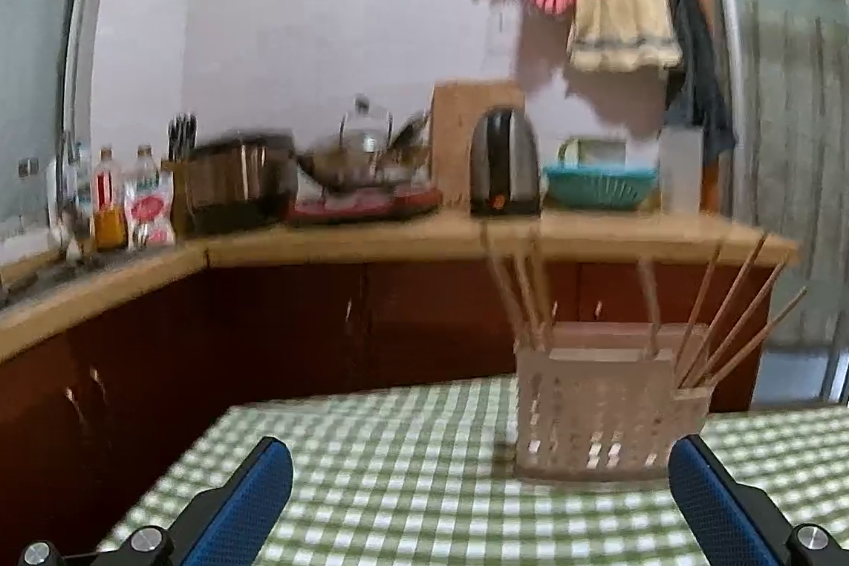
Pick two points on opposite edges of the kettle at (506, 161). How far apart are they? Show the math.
Real span ≈ 13.7 cm
Opposite edges: (470, 161), (538, 161)
Apparent span = 538 - 470 = 68 px
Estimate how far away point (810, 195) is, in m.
1.356
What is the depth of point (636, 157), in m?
1.185
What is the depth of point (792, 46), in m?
1.194
